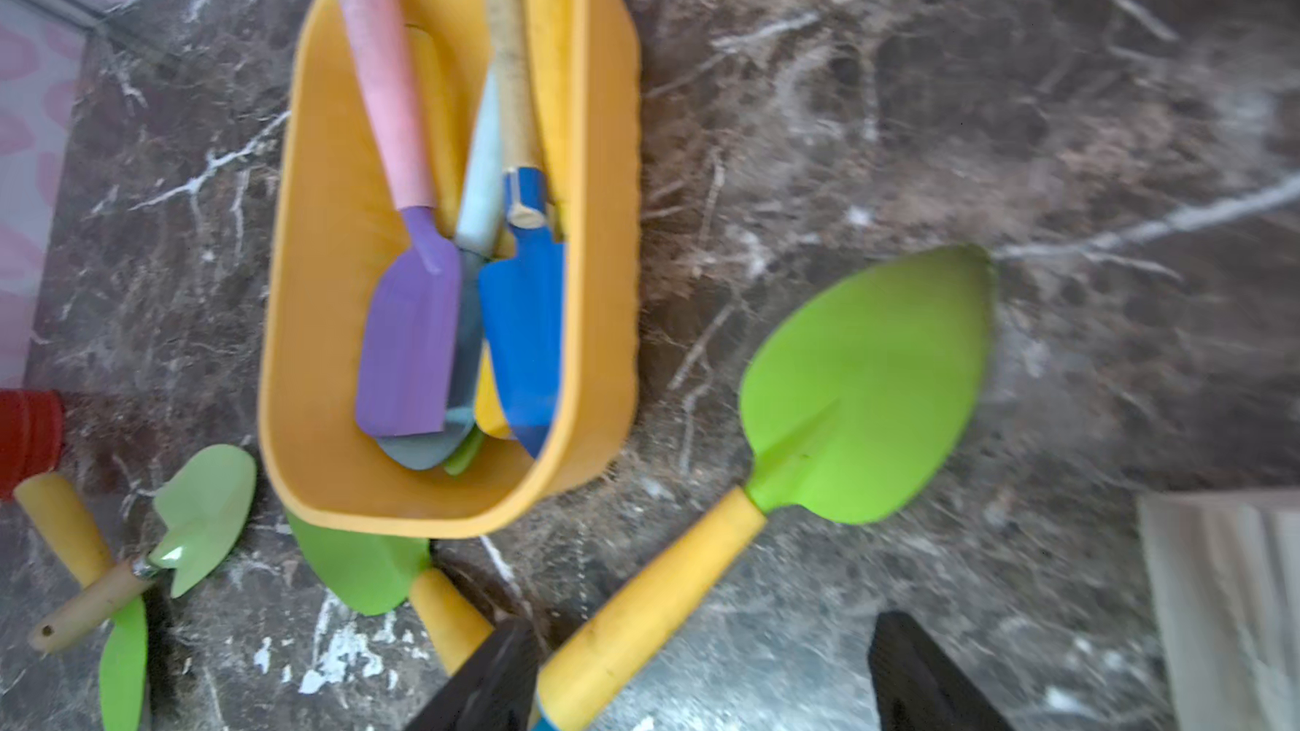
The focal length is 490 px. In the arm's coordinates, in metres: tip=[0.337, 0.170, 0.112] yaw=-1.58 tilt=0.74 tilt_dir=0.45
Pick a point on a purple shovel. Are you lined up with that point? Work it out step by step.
Purple shovel: pixel (411, 325)
Going straight down, the gripper lands at: (796, 561)
Gap right in the image ≈ -0.174 m
Gap up in the image ≈ 0.093 m
Image right, in the arm's axes = (cos(yaw), sin(yaw)) = (cos(-1.58), sin(-1.58)) = (-0.009, -1.000)
Image up, in the arm's axes = (-sin(yaw), cos(yaw)) = (1.000, -0.009)
Move = gap right × image right + gap up × image up = -0.174 × (-0.009, -1.000) + 0.093 × (1.000, -0.009) = (0.095, 0.173) m
New position = tip + move = (0.337, 0.170) + (0.095, 0.173) = (0.432, 0.343) m
Distance to move = √(0.095² + 0.173²) = 0.197 m
Lined up (within 0.02 m)? 0.197 ≥ 0.02, so no
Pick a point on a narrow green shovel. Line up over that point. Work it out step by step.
Narrow green shovel: pixel (863, 380)
Going straight down, the gripper lands at: (796, 561)
Gap right in the image ≈ 0.028 m
Gap up in the image ≈ 0.062 m
Image right, in the arm's axes = (cos(yaw), sin(yaw)) = (cos(-1.58), sin(-1.58)) = (-0.009, -1.000)
Image up, in the arm's axes = (-sin(yaw), cos(yaw)) = (1.000, -0.009)
Move = gap right × image right + gap up × image up = 0.028 × (-0.009, -1.000) + 0.062 × (1.000, -0.009) = (0.062, -0.029) m
New position = tip + move = (0.337, 0.170) + (0.062, -0.029) = (0.399, 0.141) m
Distance to move = √(0.062² + (-0.029)²) = 0.068 m
Already lined up (within 0.02 m)? 0.068 ≥ 0.02, so no
